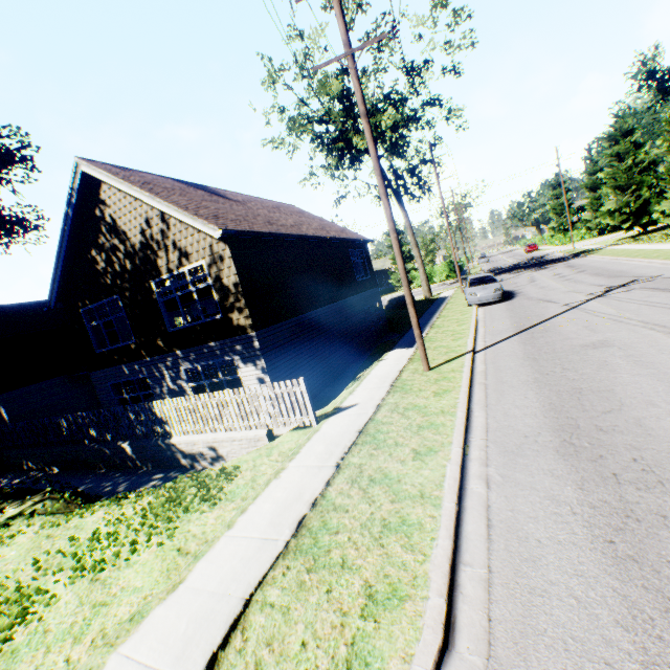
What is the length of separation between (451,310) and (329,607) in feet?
61.0

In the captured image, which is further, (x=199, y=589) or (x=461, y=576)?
(x=199, y=589)

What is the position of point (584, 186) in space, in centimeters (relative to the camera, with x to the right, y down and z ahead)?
(3834, -2275, 5144)

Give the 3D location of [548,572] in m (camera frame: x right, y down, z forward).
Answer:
(2.07, 2.31, 3.26)

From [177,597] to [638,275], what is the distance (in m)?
20.7

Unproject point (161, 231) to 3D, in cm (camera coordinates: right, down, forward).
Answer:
(-628, -374, 1214)

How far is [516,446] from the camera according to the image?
5.37m

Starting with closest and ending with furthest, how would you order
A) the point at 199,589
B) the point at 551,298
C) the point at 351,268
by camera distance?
the point at 199,589 < the point at 551,298 < the point at 351,268

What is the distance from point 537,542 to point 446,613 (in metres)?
1.31

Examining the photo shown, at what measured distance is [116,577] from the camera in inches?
193

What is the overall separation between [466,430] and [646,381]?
3431mm

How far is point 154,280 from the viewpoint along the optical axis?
12.8 meters

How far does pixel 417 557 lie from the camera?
370 centimetres

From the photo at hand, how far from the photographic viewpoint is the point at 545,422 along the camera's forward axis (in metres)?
5.80

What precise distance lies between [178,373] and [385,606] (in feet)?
40.6

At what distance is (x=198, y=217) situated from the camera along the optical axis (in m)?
10.9

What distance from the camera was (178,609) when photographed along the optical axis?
12.8 ft

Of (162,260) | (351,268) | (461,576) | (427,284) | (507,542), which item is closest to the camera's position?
(461,576)

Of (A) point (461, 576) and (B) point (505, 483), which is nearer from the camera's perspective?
(A) point (461, 576)

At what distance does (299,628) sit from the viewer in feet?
10.7

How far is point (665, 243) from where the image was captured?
2316 cm

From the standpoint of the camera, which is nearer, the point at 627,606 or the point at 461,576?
the point at 627,606

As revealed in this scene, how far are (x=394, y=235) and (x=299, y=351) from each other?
21.1ft
